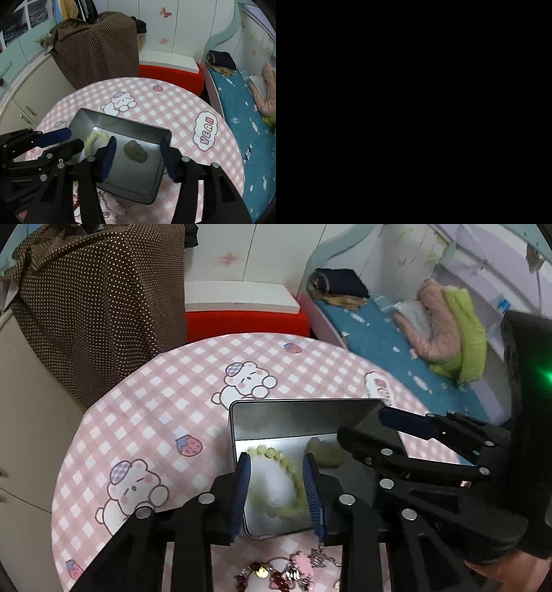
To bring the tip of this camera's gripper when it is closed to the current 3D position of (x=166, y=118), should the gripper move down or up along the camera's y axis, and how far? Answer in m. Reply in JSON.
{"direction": "up", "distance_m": 0.023}

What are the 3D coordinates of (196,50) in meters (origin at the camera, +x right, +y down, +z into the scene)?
(0.669, -0.704, 0.929)

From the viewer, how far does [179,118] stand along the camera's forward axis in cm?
21.0

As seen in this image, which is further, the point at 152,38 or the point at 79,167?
the point at 152,38

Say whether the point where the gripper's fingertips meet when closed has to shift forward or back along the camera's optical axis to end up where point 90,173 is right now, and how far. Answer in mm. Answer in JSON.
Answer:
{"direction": "back", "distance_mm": 69}

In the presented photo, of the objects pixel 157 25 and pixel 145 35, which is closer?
pixel 157 25

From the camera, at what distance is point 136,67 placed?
2.943ft

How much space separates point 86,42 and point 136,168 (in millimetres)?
599

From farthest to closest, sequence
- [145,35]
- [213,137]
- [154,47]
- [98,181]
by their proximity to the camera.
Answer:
[154,47]
[145,35]
[213,137]
[98,181]

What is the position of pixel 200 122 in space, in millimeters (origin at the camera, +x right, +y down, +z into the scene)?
(136, 22, 201)

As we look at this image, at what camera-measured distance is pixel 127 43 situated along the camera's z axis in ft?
2.12

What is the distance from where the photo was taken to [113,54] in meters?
0.54

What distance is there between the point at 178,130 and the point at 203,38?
1194 mm

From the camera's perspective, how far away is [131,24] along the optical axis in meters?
0.59

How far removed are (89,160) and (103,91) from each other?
0.23m

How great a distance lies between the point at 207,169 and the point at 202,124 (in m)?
0.16

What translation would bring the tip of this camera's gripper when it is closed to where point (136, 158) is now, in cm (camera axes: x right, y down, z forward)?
(-0.4, 4.1, 3.7)

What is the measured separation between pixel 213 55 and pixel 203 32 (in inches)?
11.82

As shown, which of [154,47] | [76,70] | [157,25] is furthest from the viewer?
[154,47]

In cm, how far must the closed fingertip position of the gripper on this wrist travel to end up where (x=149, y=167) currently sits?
6.4

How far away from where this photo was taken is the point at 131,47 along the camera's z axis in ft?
2.34

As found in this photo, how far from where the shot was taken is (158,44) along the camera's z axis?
3.341 feet

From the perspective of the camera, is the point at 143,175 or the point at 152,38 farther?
the point at 152,38

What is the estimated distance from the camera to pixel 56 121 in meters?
0.22

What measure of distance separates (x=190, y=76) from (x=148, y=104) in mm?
861

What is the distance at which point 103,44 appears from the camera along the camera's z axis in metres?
0.45

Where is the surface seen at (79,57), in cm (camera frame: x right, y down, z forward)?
(-36.0, -34.0, 52.8)
